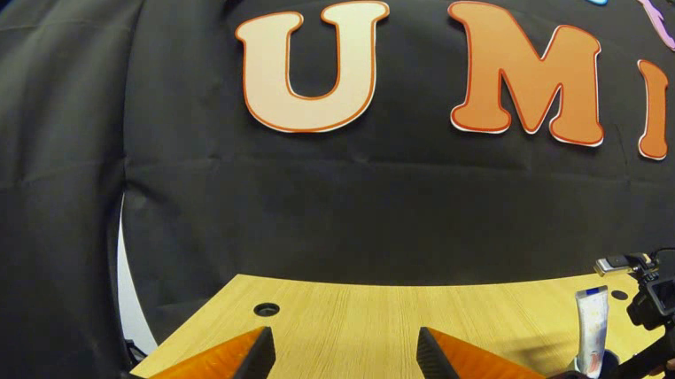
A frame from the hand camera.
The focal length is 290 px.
The distance between the lens and the spot at pixel (152, 126) is 56.2 cm.
The spot at pixel (236, 102) is at a depth of 58.9 cm.
The camera sees the spot at pixel (255, 207) at a depth of 62.8 cm.
By my estimate, the spot at pixel (246, 144) is 60.2 cm from the camera.
